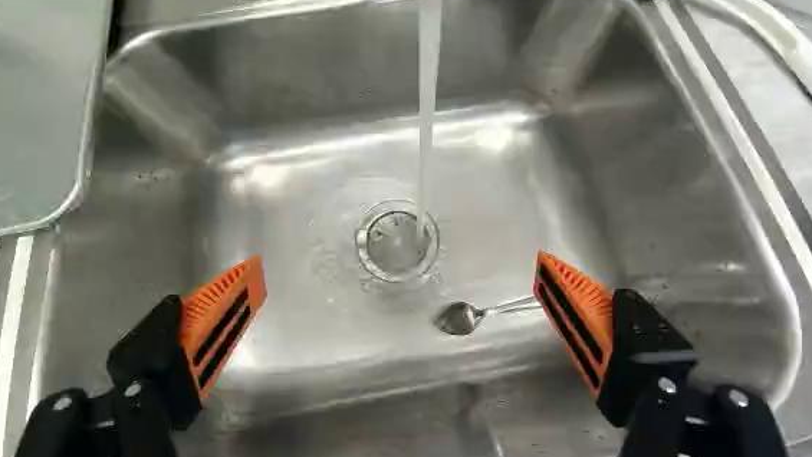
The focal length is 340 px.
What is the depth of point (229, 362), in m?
0.422
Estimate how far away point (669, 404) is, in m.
0.097
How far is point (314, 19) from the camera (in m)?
0.355
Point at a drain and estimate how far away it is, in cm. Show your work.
Pixel: (390, 253)
Edge pixels: (398, 200), (398, 282)
Size in pixels = 282 - 200 = 82 px
Real size ≈ 11.2 cm
Depth = focal length · real size / size in pixels = 340 · 11.2 / 82 = 46.4 cm
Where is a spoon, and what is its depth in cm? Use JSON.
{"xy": [460, 318], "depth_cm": 43.8}
